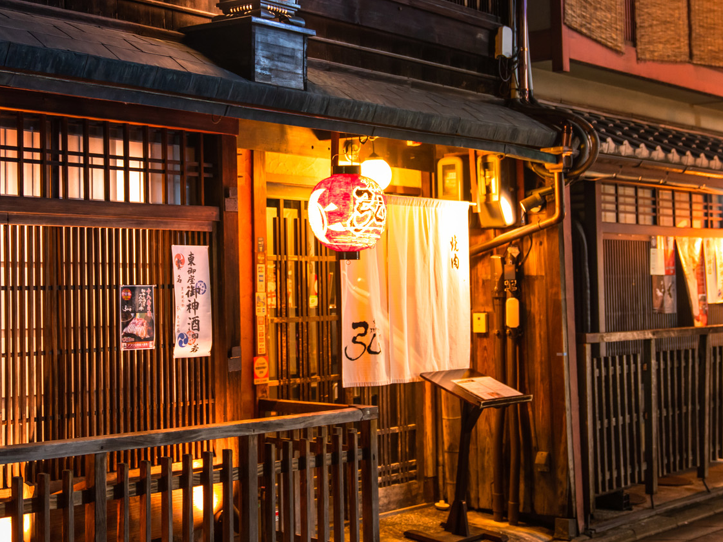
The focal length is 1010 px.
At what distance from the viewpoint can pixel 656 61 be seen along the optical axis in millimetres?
15327

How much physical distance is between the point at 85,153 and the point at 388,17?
445 centimetres

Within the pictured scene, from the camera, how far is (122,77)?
711 cm

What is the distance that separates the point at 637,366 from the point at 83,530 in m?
7.58

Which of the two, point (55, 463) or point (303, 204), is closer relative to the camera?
point (55, 463)

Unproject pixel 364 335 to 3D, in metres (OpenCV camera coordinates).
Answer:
(0.03, 0.67, 10.49)

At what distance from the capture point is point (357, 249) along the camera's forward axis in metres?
9.93

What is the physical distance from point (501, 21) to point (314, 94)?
17.4 ft

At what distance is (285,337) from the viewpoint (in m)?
11.3

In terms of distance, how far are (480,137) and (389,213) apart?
4.15 ft

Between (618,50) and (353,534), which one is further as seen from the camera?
(618,50)

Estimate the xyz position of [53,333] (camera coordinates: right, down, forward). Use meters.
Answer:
(-2.43, 0.49, 7.94)

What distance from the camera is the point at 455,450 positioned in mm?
12767

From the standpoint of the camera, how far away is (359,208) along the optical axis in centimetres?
977

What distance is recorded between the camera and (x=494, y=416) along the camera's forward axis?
12.6m

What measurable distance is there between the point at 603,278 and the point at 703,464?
2.91 metres

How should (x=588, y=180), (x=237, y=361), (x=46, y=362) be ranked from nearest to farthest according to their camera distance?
1. (x=46, y=362)
2. (x=237, y=361)
3. (x=588, y=180)

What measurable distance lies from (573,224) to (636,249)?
221 centimetres

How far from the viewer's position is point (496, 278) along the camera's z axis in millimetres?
12612

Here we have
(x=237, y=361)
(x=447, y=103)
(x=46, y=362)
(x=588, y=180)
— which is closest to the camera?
(x=46, y=362)

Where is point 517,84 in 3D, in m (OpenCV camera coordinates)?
(2.00, -2.40, 12.86)

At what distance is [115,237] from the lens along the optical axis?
332 inches

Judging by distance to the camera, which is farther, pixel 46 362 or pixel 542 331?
pixel 542 331
